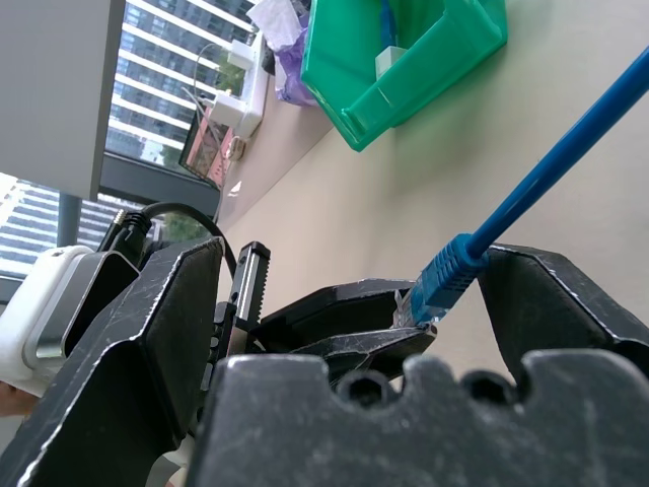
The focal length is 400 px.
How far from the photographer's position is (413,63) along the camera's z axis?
224 millimetres

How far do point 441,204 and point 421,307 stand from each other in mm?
142

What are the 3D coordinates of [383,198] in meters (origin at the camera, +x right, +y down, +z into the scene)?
(0.044, -0.031, 0.283)

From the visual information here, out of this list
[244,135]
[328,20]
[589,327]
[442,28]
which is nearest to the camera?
[589,327]

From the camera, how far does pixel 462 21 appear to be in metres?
0.199

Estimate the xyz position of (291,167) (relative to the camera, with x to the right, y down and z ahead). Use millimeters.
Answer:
(-34, -86, 463)

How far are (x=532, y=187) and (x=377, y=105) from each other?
0.200 meters

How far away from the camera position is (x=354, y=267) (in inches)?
11.52

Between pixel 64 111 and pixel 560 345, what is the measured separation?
1013 mm

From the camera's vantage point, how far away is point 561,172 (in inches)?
2.56

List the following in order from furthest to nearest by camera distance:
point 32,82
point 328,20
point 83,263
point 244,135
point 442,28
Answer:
point 32,82 > point 244,135 > point 328,20 > point 442,28 > point 83,263

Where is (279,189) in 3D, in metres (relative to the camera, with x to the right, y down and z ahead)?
(-0.050, -0.065, 0.483)

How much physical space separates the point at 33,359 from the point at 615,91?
14.8 centimetres

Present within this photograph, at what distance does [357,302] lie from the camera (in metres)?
0.134

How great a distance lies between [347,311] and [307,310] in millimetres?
15

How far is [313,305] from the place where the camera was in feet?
0.472

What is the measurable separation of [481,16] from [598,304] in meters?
0.183

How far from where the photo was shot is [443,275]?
94 mm

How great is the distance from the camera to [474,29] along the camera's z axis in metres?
0.200

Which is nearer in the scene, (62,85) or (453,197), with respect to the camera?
(453,197)

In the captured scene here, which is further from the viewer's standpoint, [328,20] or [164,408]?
[328,20]

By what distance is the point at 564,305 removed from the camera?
0.221 feet
